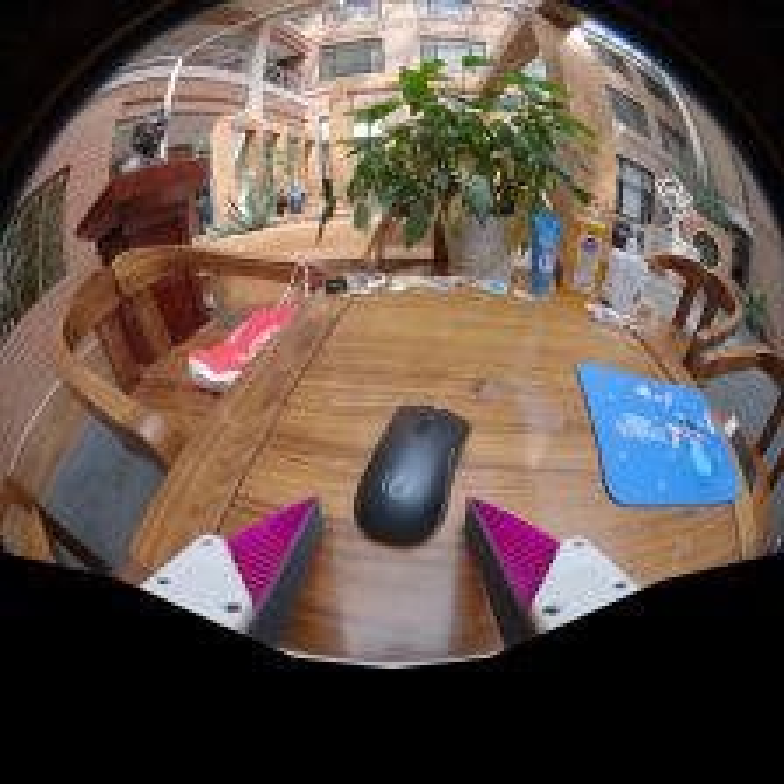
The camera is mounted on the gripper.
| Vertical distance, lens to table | 192 mm |
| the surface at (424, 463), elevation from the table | 32 mm |
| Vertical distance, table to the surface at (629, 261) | 117 mm |
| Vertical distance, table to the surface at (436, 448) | 31 mm |
